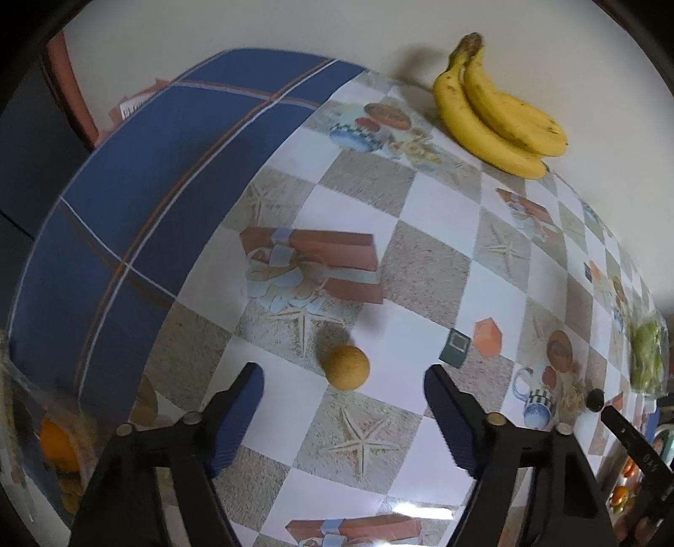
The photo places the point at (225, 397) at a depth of 8.2 cm.
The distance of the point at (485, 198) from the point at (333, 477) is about 26.2 cm.
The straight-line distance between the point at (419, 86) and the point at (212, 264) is 35.1 cm.
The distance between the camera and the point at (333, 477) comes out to 13.2 cm.
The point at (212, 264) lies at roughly 15.8 cm from the camera.
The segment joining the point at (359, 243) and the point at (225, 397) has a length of 13.1 cm.
